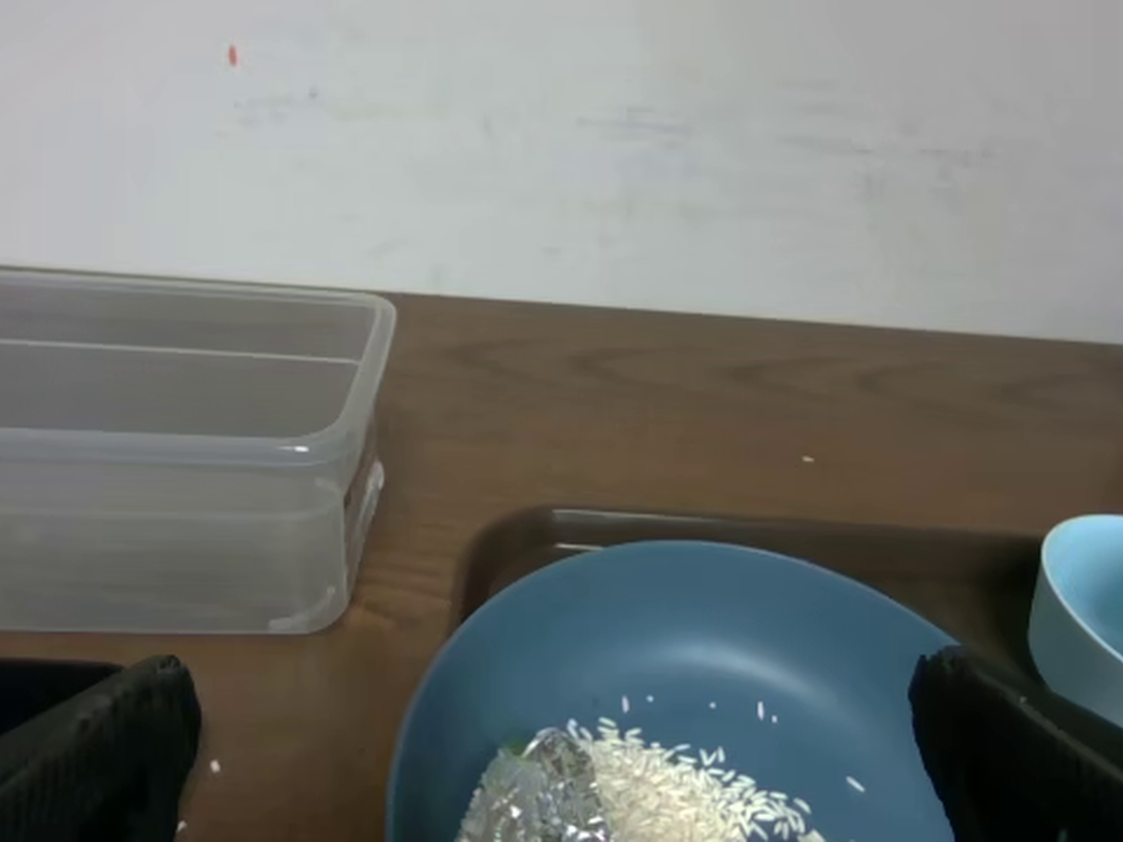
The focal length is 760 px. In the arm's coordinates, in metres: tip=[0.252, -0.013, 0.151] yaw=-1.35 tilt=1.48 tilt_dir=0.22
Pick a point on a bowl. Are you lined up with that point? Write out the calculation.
Bowl: pixel (740, 644)
Going straight down, the gripper lands: below the picture
Error right in the picture ≈ 0.087 m
Error up in the picture ≈ 0.145 m
Picture right, in the arm's axes = (cos(yaw), sin(yaw)) = (cos(-1.35), sin(-1.35)) = (0.219, -0.976)
Picture up, in the arm's axes = (-sin(yaw), cos(yaw)) = (0.976, 0.219)
Move = error right × picture right + error up × picture up = 0.087 × (0.219, -0.976) + 0.145 × (0.976, 0.219) = (0.161, -0.053) m
Target = tip + move = (0.252, -0.013) + (0.161, -0.053) = (0.413, -0.066) m
Distance to move = √(0.161² + (-0.053)²) = 0.169 m
Lined up (within 0.02 m)? 0.169 ≥ 0.02, so no
